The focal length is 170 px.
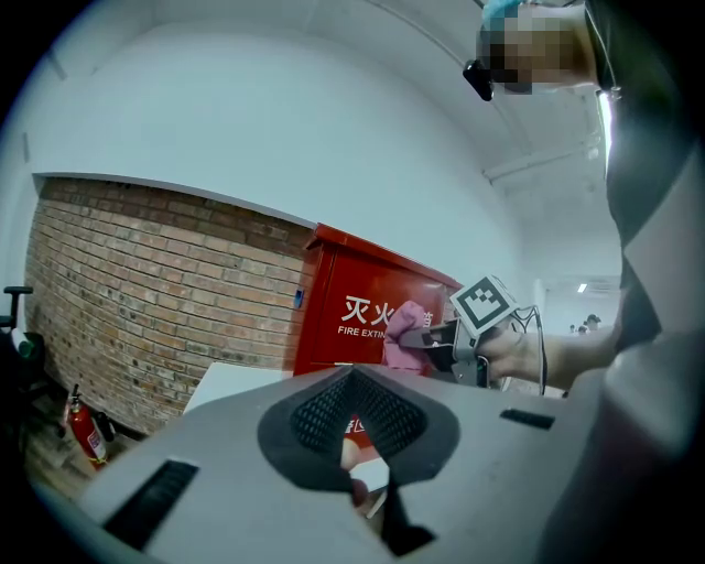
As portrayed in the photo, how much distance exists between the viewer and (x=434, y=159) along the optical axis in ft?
3.292

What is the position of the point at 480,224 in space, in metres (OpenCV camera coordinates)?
(1.204, -0.550, 1.296)

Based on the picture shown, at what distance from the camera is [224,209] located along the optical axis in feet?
1.929

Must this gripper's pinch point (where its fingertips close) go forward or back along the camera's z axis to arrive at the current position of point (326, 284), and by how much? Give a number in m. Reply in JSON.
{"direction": "forward", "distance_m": 0.153}

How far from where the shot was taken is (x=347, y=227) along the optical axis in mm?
717

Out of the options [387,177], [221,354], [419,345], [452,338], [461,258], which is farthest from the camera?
[461,258]

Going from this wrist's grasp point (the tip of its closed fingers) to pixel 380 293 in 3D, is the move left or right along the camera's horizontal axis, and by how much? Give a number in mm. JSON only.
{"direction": "right", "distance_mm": 44}

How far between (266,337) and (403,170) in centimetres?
116.8

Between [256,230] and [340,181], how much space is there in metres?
0.442

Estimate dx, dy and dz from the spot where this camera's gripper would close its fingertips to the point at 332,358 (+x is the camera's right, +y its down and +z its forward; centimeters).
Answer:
(-4.2, 7.6, 15.8)

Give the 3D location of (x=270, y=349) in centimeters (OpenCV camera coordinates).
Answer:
(-37.5, 30.8, 69.1)

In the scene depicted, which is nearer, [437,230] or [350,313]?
[350,313]

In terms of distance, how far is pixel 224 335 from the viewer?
0.602m

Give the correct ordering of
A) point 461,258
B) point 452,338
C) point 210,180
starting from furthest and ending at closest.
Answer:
point 461,258
point 210,180
point 452,338

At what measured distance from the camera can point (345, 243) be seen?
0.263m

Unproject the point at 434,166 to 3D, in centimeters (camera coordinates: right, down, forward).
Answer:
(59.6, -84.2, 99.9)

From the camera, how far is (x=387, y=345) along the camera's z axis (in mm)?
291

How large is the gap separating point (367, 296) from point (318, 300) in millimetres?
86

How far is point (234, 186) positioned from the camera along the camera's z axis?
1.657ft

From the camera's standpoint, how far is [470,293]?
0.651ft

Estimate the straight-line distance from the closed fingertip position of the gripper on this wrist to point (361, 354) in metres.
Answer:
0.197

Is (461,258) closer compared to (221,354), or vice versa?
(221,354)

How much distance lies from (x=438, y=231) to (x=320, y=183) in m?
0.795

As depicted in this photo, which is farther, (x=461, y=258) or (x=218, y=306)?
(x=461, y=258)

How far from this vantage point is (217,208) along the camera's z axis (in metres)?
0.574

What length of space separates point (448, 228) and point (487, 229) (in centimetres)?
75.3

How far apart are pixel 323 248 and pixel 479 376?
0.304 m
